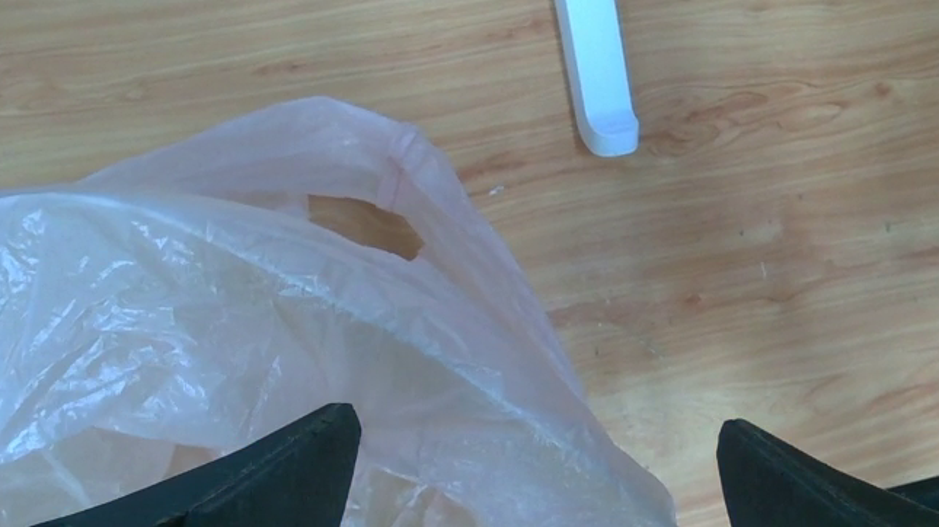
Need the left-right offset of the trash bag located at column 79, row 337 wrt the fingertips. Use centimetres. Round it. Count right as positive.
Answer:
-15
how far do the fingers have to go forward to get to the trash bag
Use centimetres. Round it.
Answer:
5
